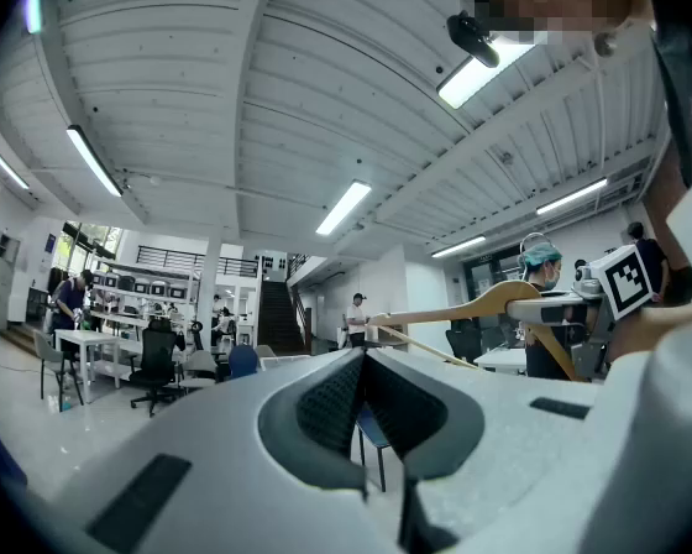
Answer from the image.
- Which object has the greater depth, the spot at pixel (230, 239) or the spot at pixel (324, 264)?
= spot at pixel (324, 264)
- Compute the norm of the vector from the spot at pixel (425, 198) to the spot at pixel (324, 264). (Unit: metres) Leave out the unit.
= 2.96
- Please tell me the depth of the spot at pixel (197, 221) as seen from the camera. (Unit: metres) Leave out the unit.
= 2.84
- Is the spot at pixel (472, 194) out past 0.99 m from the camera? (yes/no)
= Yes
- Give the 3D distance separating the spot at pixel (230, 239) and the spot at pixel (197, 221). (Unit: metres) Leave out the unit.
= 0.71
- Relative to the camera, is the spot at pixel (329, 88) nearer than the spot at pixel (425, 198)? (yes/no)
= Yes
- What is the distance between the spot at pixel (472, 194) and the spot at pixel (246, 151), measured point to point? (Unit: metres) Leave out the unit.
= 2.93
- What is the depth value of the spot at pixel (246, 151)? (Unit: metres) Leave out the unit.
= 1.53
